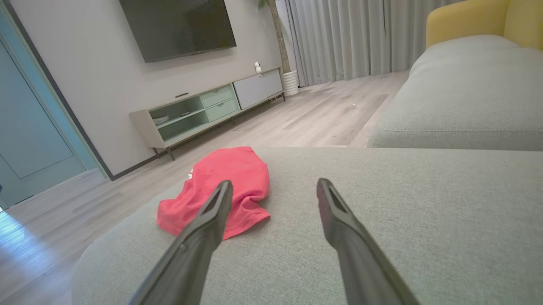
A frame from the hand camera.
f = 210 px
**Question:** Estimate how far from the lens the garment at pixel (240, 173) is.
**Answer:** 33.4 cm.

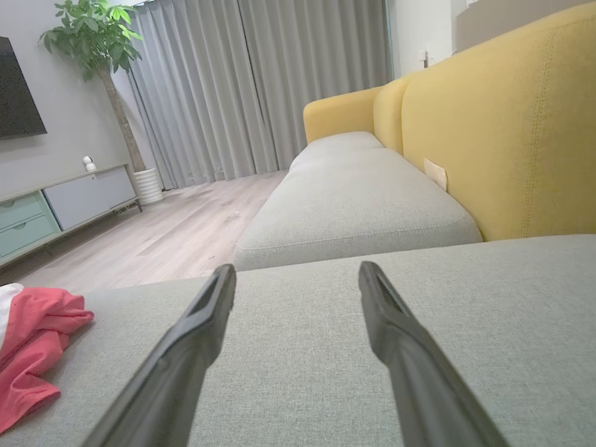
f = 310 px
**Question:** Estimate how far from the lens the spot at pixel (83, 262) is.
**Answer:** 192.1 cm.

